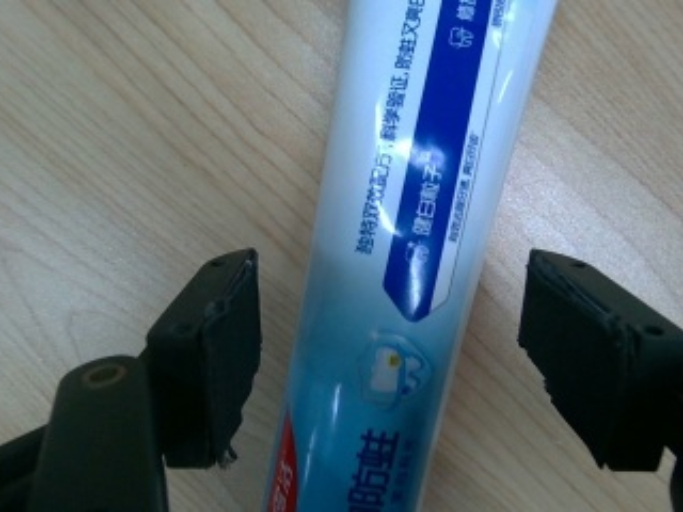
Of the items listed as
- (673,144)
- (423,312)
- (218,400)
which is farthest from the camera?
(673,144)

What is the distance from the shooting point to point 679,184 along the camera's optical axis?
12.1cm

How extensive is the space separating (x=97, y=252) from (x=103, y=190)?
0.02m

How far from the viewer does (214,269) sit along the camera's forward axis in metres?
0.09

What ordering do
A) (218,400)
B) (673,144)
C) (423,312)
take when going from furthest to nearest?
(673,144)
(423,312)
(218,400)

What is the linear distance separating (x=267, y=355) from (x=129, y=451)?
0.267ft

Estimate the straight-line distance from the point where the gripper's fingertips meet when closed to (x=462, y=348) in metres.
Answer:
0.03

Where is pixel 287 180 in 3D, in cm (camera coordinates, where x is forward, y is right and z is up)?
(12.9, -1.5, 2.1)

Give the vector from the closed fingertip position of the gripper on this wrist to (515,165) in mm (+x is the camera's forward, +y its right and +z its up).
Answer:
(12, 36, 31)

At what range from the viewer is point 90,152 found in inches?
5.19

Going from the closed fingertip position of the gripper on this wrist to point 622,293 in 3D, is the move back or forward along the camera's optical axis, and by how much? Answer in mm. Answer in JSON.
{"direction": "back", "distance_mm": 35}

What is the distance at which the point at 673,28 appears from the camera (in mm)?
118

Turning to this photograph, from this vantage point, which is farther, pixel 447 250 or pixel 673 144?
pixel 673 144

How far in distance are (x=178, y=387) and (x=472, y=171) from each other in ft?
0.23

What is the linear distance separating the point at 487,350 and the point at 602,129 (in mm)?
67

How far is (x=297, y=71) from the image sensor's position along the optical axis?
0.13 m

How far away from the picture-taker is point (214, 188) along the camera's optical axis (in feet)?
0.43

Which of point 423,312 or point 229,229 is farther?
point 229,229

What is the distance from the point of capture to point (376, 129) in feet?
0.33

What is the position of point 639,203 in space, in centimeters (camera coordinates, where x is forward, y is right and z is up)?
(12.2, 8.0, 1.4)

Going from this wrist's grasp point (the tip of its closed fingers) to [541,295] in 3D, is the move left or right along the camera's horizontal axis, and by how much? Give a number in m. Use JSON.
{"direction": "right", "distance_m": 0.027}

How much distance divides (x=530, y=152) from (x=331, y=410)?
84mm

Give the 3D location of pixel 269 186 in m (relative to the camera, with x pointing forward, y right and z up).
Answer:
(0.129, -0.020, 0.019)

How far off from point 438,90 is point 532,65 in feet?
0.08

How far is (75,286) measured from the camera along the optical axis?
135 mm

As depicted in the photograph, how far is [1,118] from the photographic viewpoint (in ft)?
0.44

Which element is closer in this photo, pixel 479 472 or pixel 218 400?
pixel 218 400
